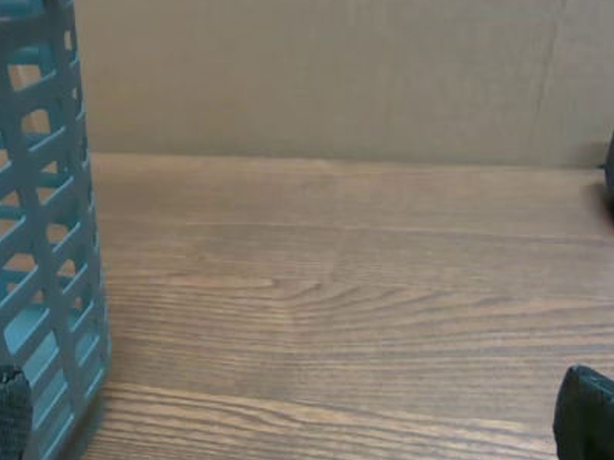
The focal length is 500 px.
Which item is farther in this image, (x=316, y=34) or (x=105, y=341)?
(x=316, y=34)

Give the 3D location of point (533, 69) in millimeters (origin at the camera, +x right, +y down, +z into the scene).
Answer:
(250, -178, 555)

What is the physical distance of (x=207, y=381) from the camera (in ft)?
1.06

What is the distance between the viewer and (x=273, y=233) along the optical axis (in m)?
0.48

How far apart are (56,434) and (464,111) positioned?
0.53 m

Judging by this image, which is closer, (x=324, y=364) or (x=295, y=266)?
(x=324, y=364)

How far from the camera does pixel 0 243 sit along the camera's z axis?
0.17m

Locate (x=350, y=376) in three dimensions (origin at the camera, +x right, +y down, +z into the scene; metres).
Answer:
(0.028, 0.094, 0.325)

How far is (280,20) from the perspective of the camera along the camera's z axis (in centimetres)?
57.0

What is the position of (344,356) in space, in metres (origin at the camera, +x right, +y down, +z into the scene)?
(0.025, 0.086, 0.341)

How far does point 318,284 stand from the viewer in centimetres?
40.9

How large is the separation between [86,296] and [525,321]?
29.7cm

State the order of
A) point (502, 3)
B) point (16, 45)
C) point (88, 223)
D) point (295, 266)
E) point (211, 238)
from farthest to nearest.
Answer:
point (502, 3) > point (211, 238) > point (295, 266) > point (88, 223) > point (16, 45)

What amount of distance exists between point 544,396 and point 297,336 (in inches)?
10.75

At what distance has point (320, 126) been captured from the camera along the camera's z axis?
0.63 metres

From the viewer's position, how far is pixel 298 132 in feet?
2.09

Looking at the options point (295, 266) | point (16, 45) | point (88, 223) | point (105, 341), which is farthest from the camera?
point (295, 266)

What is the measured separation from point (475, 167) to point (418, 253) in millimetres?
210

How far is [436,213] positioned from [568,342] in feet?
0.62

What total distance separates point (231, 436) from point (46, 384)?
11.3 centimetres

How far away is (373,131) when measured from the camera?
0.62 metres

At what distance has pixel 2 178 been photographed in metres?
0.17

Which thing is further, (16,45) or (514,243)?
(514,243)
